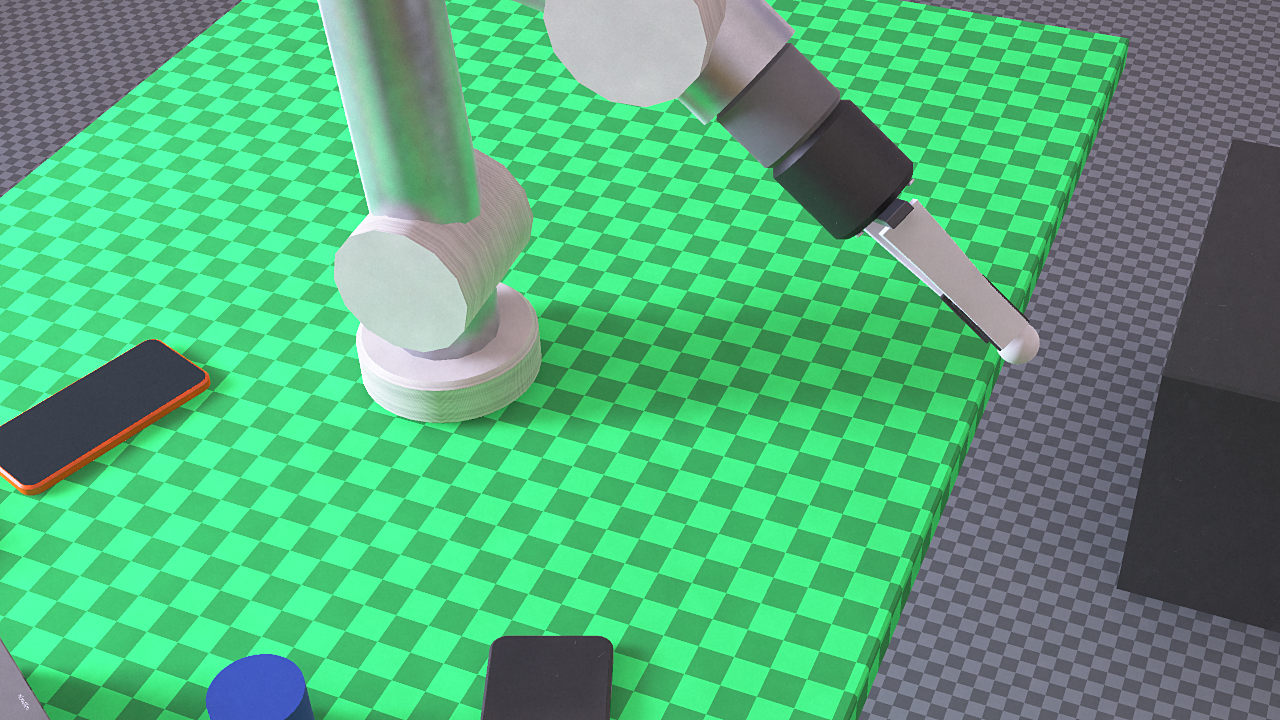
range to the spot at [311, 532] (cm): 101.7
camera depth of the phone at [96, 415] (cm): 109.3
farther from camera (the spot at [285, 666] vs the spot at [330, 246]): spot at [330, 246]
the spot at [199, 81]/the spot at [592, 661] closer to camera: spot at [592, 661]
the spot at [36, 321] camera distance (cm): 118.5
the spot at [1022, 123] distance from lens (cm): 133.3
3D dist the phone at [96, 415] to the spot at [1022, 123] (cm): 72.9
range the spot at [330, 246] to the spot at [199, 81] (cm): 28.2
